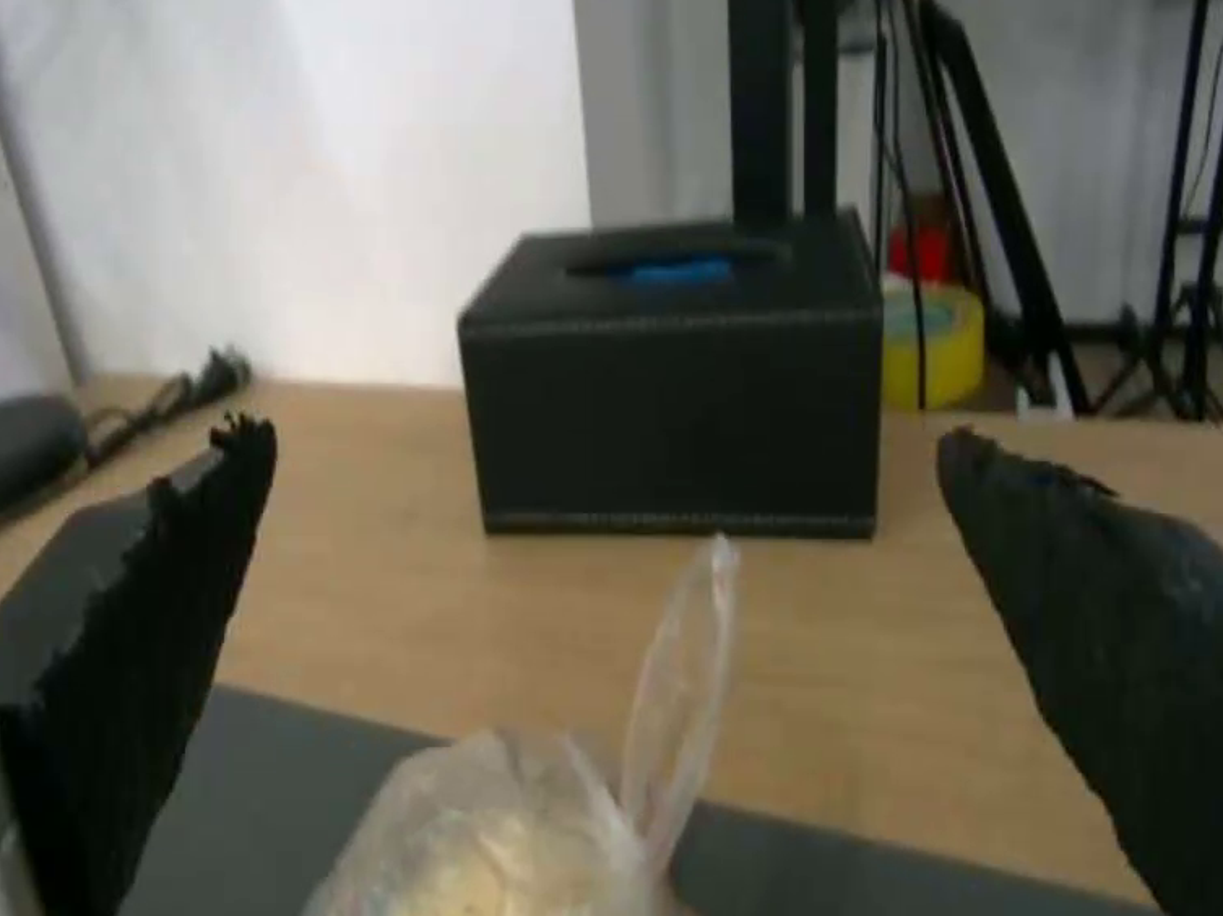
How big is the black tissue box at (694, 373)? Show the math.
Real size ≈ 19.8 cm
Edge pixels: (463, 373), (879, 373)
Size in pixels = 879 − 463 = 416 px
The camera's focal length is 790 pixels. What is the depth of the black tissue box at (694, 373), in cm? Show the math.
Distance = focal length × real size ÷ size in pixels = 790 × 19.8 ÷ 416 = 37.6 cm
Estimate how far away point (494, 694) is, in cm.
34.8
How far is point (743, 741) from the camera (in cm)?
31.0
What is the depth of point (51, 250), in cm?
73.4
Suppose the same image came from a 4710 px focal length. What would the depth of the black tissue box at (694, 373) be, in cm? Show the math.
Distance = focal length × real size ÷ size in pixels = 4710 × 19.8 ÷ 416 = 224.2 cm
